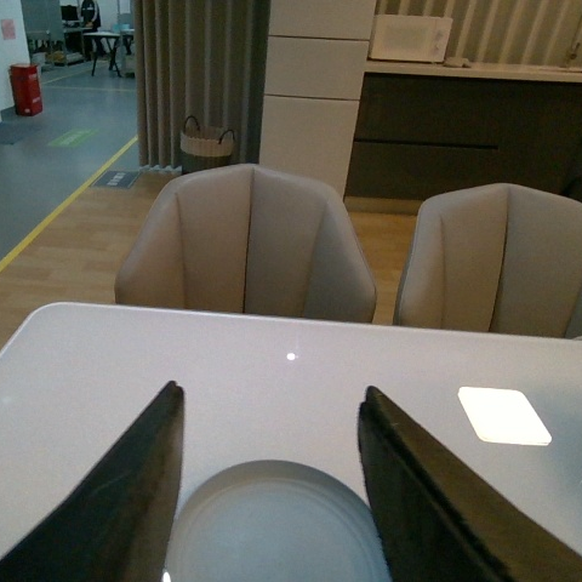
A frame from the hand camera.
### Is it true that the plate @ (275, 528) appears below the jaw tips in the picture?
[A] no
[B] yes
[B] yes

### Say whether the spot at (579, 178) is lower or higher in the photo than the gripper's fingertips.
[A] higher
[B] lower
[A] higher

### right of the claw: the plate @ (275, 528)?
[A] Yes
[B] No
[A] Yes

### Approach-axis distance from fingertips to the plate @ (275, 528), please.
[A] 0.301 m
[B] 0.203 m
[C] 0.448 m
[B] 0.203 m

